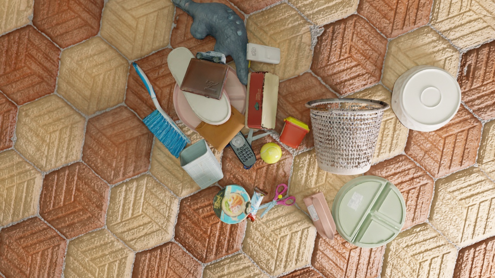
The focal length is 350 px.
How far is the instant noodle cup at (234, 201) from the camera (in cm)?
106.2
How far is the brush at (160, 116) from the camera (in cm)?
109.4
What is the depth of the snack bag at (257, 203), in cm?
110.6
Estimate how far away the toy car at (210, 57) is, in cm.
103.0
